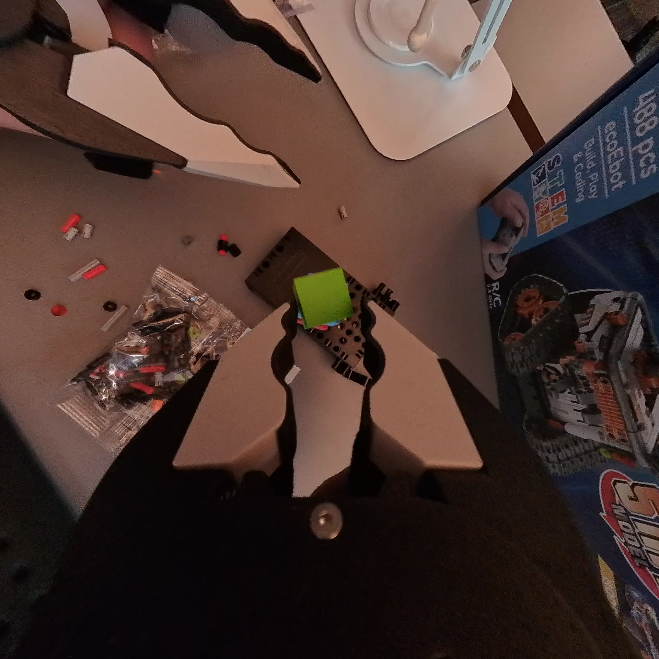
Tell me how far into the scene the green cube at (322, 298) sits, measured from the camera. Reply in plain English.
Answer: Looking through the camera, the green cube at (322, 298) is about 5.4 inches away.
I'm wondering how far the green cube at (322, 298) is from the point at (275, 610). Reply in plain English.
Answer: distance from the point at (275, 610) to the green cube at (322, 298) is roughly 4.4 inches
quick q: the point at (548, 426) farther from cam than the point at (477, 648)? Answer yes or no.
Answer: yes
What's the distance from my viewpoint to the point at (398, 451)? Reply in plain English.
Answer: The distance from the camera to the point at (398, 451) is 2.6 inches.
